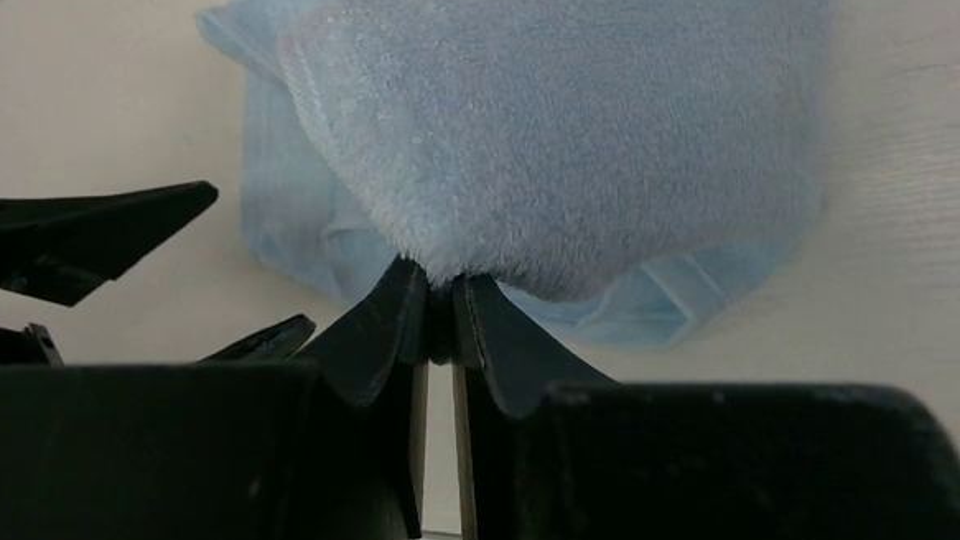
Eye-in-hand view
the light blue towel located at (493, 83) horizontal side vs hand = right
